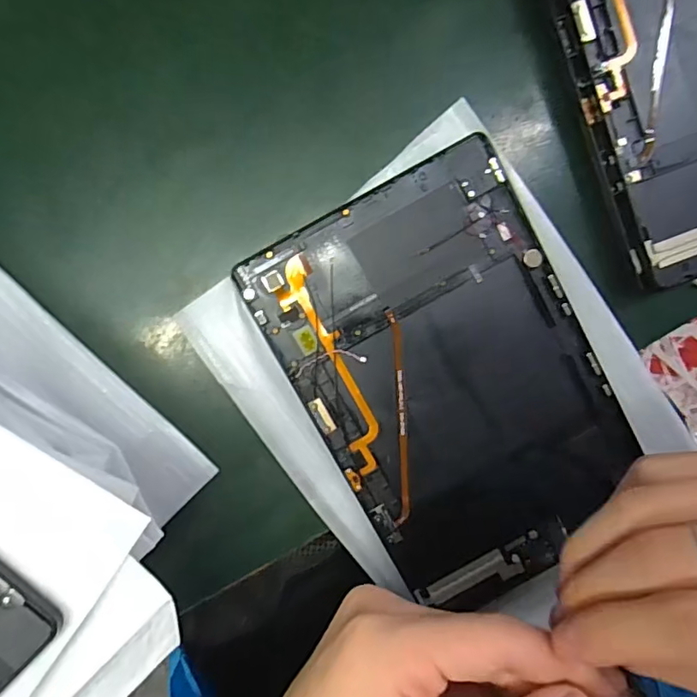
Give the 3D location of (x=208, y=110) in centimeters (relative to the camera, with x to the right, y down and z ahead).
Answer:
(-7.4, -12.6, 28.2)

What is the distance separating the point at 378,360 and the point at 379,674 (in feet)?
0.52

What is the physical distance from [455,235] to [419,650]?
0.20 meters

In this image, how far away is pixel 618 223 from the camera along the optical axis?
28.1cm

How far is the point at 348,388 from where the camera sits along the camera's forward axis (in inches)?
11.57

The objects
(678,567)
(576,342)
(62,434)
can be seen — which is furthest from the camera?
(576,342)

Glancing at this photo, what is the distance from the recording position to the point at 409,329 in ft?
0.96

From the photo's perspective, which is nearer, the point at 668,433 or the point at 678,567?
the point at 678,567

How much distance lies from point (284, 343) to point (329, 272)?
0.04 meters

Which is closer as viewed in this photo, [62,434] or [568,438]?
[62,434]

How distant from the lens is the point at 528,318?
0.30 metres

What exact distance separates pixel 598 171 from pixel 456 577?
0.24 metres

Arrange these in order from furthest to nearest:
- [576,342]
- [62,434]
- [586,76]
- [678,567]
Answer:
1. [576,342]
2. [586,76]
3. [62,434]
4. [678,567]

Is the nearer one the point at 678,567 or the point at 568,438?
the point at 678,567

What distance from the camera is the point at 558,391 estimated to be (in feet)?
0.99

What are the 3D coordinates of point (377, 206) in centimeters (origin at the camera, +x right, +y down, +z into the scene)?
(1.5, -7.6, 28.5)

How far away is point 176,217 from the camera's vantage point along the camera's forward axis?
0.935 feet

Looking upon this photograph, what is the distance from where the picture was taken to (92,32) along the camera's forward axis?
273 millimetres

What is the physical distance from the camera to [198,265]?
0.29 meters

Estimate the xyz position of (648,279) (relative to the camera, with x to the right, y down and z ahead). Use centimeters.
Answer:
(15.9, -3.7, 28.1)

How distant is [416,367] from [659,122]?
18.0cm

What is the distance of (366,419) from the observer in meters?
0.30

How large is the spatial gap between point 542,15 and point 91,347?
294 mm
